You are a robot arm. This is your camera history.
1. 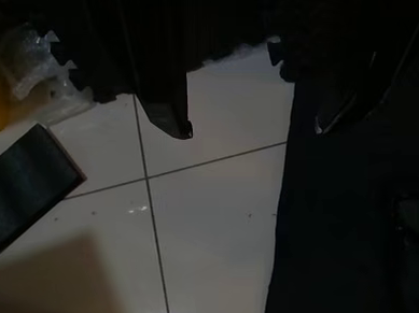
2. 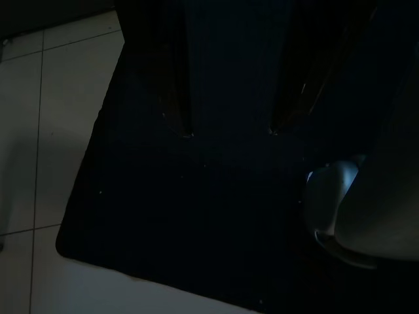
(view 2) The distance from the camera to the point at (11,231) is 716 mm.
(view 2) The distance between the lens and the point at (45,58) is 877 mm.
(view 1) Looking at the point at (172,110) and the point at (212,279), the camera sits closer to the point at (172,110).
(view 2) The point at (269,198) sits 597 mm from the camera.
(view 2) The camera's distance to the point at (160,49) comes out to 63 mm.
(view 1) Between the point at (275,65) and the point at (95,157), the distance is 339 mm.
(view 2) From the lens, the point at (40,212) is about 715 mm away.
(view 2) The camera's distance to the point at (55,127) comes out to 793 mm.
